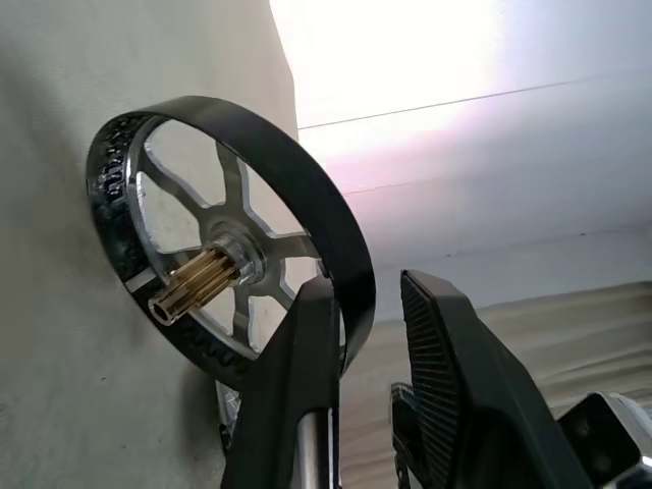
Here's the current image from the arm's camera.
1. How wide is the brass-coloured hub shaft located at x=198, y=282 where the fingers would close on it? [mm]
12 millimetres
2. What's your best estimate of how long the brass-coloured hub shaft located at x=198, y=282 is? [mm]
28 millimetres
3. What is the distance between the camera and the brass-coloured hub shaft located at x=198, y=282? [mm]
109 millimetres
